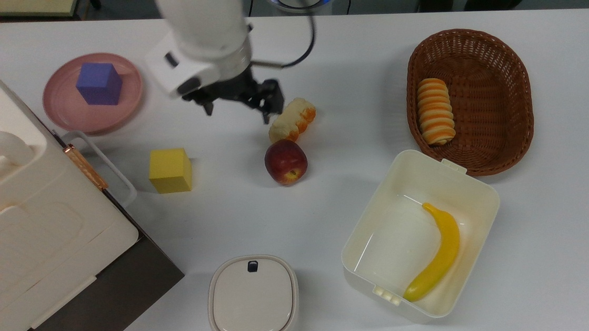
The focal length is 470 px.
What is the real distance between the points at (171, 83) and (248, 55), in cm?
9.8
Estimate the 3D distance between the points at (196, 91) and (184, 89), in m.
0.15
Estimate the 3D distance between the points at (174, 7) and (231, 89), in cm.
15.7
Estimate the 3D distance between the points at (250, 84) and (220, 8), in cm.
17.3
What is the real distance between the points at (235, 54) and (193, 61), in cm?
4.8
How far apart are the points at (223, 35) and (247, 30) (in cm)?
3.5
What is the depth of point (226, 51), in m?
0.53
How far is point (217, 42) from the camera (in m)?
0.52
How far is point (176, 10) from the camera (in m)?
0.47
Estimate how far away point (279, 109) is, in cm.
69.1
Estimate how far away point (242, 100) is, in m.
0.67
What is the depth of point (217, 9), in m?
0.47
